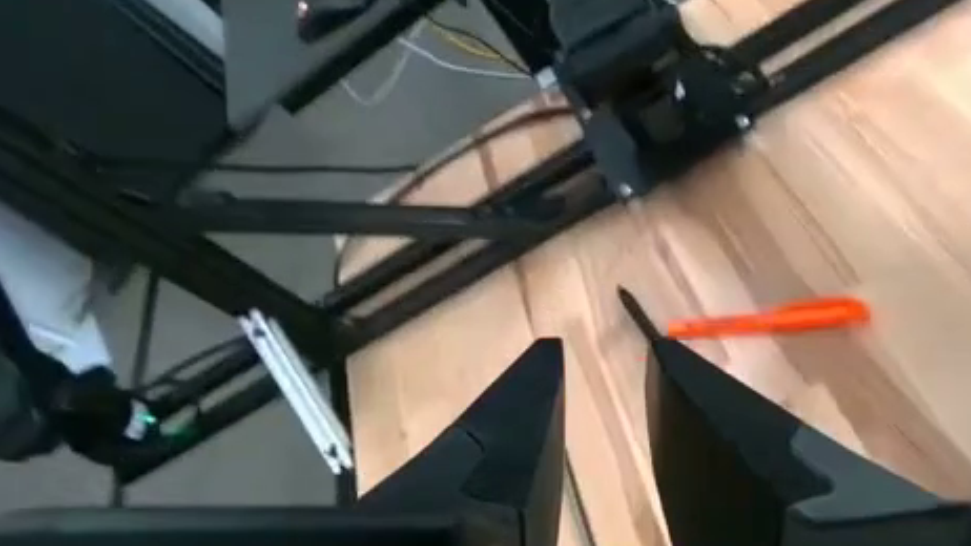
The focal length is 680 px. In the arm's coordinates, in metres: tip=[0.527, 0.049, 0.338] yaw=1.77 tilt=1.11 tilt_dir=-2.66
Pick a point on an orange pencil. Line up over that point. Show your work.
Orange pencil: pixel (831, 311)
Spot straight below the gripper: below the image
Offset right in the image ≈ 0.018 m
Offset up in the image ≈ 0.193 m
Image right, in the arm's axes = (cos(yaw), sin(yaw)) = (cos(1.77), sin(1.77)) = (-0.198, 0.980)
Image up, in the arm's axes = (-sin(yaw), cos(yaw)) = (-0.980, -0.198)
Move = offset right · image right + offset up · image up = 0.018 · (-0.198, 0.980) + 0.193 · (-0.980, -0.198) = (-0.193, -0.021) m
Target = tip + move = (0.527, 0.049) + (-0.193, -0.021) = (0.334, 0.028) m
Length of the move = √((-0.193)² + (-0.021)²) = 0.194 m
Lined up before the move (within 0.02 m)? 0.194 ≥ 0.02, so no
